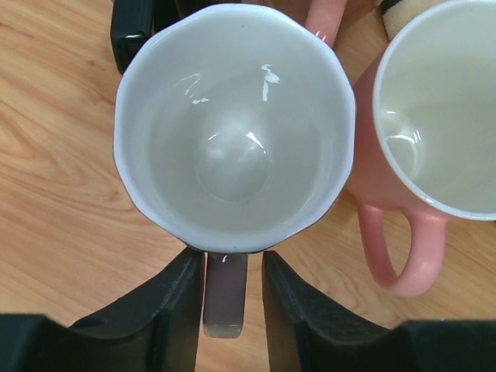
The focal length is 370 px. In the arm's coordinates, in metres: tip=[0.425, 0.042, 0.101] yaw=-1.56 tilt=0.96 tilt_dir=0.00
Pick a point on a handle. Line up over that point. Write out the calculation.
Handle: at (223, 305)
Where the gripper would land: (229, 256)
Error right in the image ≈ -0.002 m
Error up in the image ≈ -0.018 m
Image right, in the arm's axes = (cos(yaw), sin(yaw)) = (cos(-1.56), sin(-1.56)) = (0.011, -1.000)
Image up, in the arm's axes = (-sin(yaw), cos(yaw)) = (1.000, 0.011)
Move = error right · image right + error up · image up = -0.002 · (0.011, -1.000) + (-0.018) · (1.000, 0.011) = (-0.018, 0.002) m
Target = tip + move = (0.425, 0.042) + (-0.018, 0.002) = (0.407, 0.044) m
Distance to move = √((-0.018)² + 0.002²) = 0.018 m
Lined up before moving (within 0.02 m)? 0.018 < 0.02, so yes
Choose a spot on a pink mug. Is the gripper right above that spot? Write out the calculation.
Pink mug: at (472, 143)
Where the gripper would land: (229, 256)
Error right in the image ≈ 0.117 m
Error up in the image ≈ 0.054 m
Image right, in the arm's axes = (cos(yaw), sin(yaw)) = (cos(-1.56), sin(-1.56)) = (0.011, -1.000)
Image up, in the arm's axes = (-sin(yaw), cos(yaw)) = (1.000, 0.011)
Move = error right · image right + error up · image up = 0.117 · (0.011, -1.000) + 0.054 · (1.000, 0.011) = (0.055, -0.116) m
Target = tip + move = (0.425, 0.042) + (0.055, -0.116) = (0.480, -0.074) m
Distance to move = √(0.055² + (-0.116)²) = 0.128 m
Lined up (within 0.02 m)? 0.128 ≥ 0.02, so no
